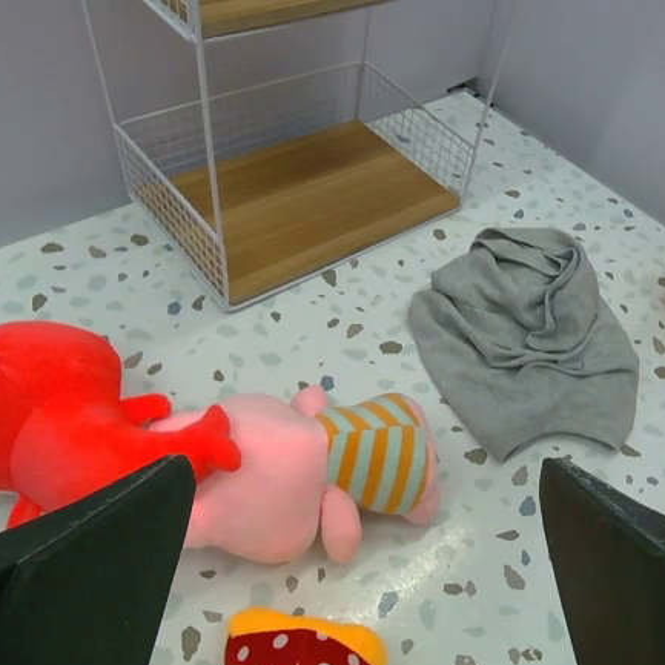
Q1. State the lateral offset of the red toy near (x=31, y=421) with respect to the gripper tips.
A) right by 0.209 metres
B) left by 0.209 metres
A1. B) left by 0.209 metres

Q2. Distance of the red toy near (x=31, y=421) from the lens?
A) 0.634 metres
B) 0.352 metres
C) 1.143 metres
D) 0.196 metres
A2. B) 0.352 metres

